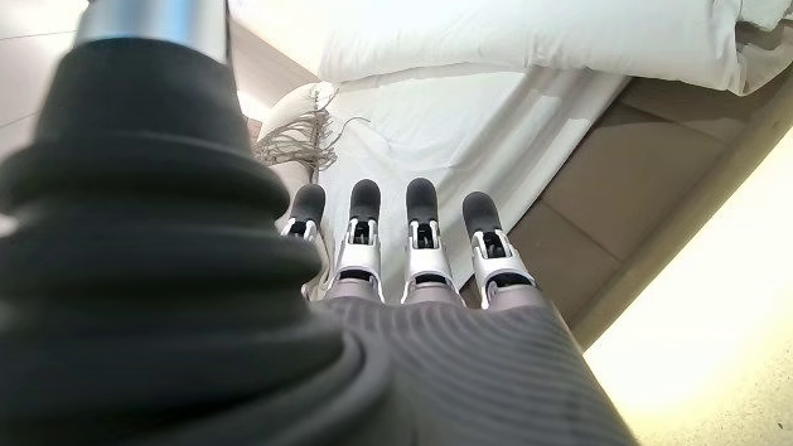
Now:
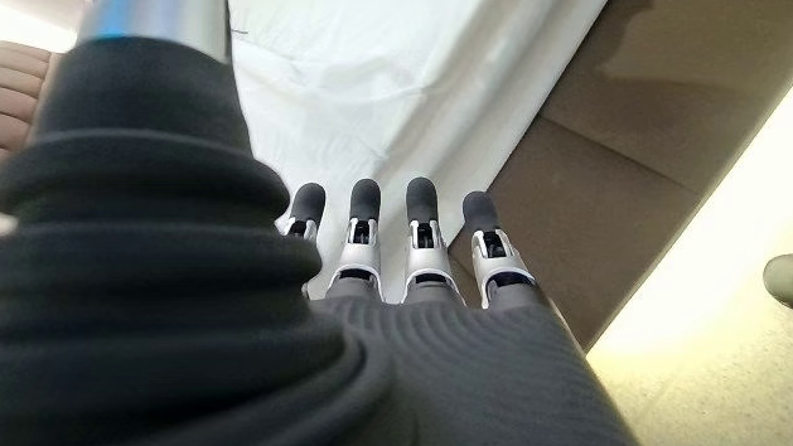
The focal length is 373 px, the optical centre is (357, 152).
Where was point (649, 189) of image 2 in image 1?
[595, 254]
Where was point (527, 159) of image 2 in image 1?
[526, 225]
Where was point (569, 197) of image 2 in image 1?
[546, 253]
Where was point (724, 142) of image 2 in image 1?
[645, 229]
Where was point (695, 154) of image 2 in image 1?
[626, 234]
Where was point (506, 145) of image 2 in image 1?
[513, 214]
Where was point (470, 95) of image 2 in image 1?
[485, 175]
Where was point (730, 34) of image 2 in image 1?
[658, 158]
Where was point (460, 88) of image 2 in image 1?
[477, 170]
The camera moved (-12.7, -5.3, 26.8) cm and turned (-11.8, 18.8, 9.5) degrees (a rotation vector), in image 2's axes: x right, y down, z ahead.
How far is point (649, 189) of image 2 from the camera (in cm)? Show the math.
In image 1: (595, 254)
Lens distortion: small
Without the rotation = (595, 254) rotated by (11.8, -18.8, -9.5) degrees = (450, 142)
Parallax in x = 450 - 649 = -199 px
Pixels from centre = 450 - 357 = 93 px
Depth = (focal length * move right - pixels from centre * move ahead) / parallax = (373 * (-12.7) - 93 * 26.8) / (-199) = (-4737.1 - 2492.4) / (-199) = -7229.5 / (-199) = 36.3 cm
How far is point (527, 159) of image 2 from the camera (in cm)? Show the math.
In image 1: (526, 225)
Lens distortion: small
Without the rotation = (526, 225) rotated by (11.8, -18.8, -9.5) degrees = (395, 128)
Parallax in x = 395 - 527 = -132 px
Pixels from centre = 395 - 357 = 38 px
Depth = (focal length * move right - pixels from centre * move ahead) / parallax = (373 * (-12.7) - 38 * 26.8) / (-132) = (-4737.1 - 1018.4) / (-132) = -5755.5 / (-132) = 43.6 cm
